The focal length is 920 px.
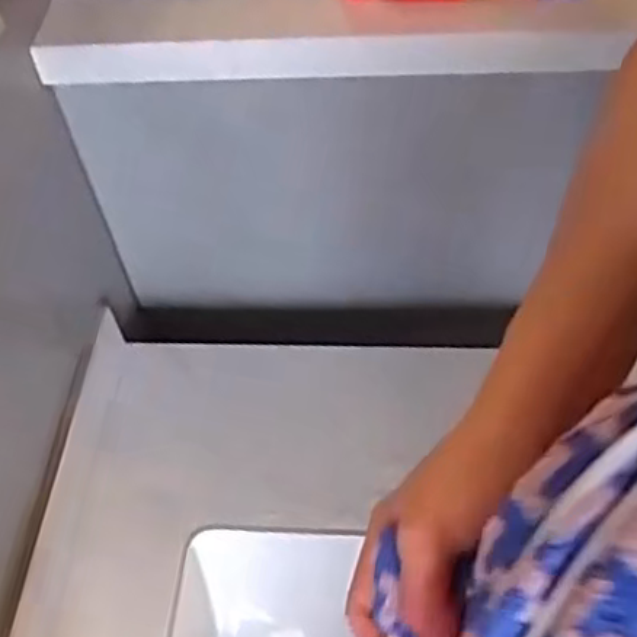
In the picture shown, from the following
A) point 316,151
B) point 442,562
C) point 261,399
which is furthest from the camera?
point 261,399

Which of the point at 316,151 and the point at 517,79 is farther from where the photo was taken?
the point at 316,151

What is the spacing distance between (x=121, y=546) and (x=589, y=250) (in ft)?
1.652

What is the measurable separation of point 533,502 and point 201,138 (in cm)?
49.4

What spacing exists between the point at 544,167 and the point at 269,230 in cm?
25.0

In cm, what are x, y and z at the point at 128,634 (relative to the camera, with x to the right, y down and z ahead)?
(-14.8, 24.5, 73.5)

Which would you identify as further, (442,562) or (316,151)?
(316,151)

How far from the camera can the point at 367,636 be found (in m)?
0.443

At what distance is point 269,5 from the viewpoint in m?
0.678

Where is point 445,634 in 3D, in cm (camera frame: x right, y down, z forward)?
(5.4, 13.5, 40.5)

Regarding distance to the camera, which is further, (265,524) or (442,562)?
(265,524)

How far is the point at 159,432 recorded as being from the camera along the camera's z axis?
819 mm

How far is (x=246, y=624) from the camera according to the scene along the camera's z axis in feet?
2.464

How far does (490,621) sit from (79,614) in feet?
1.597

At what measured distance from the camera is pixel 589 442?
0.334 meters

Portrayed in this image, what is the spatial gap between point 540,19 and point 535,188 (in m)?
0.167

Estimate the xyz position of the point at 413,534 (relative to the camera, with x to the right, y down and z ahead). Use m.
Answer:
(0.042, 0.095, 0.418)

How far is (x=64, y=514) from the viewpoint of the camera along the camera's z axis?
0.760 m

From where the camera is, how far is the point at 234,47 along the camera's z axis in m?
0.671

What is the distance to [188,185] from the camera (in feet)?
2.608

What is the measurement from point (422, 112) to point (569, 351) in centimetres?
34.9

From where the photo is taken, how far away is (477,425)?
0.415 metres

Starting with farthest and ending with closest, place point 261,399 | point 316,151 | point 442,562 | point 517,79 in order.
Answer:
point 261,399
point 316,151
point 517,79
point 442,562
